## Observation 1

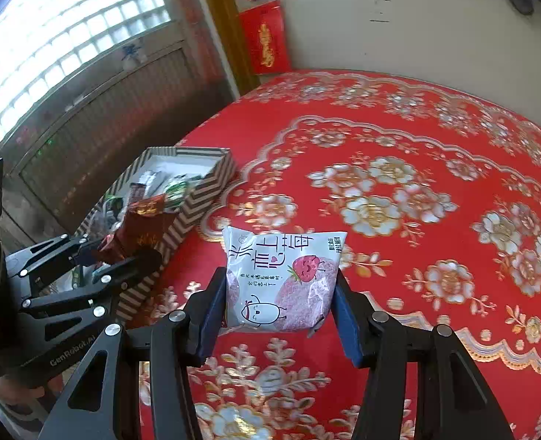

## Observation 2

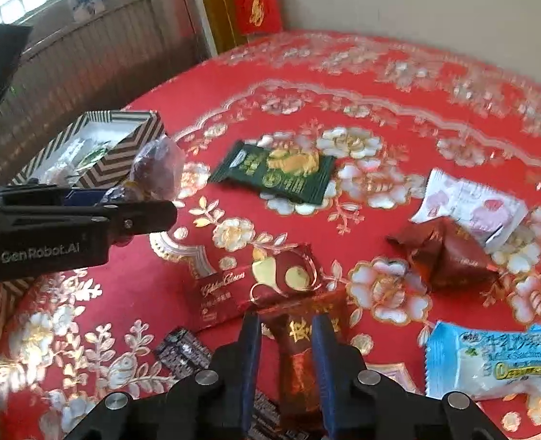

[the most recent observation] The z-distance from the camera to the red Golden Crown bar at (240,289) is 16.7 centimeters.
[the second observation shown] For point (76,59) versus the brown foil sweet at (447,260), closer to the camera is the brown foil sweet at (447,260).
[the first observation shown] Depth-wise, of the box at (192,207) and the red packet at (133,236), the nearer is the red packet.
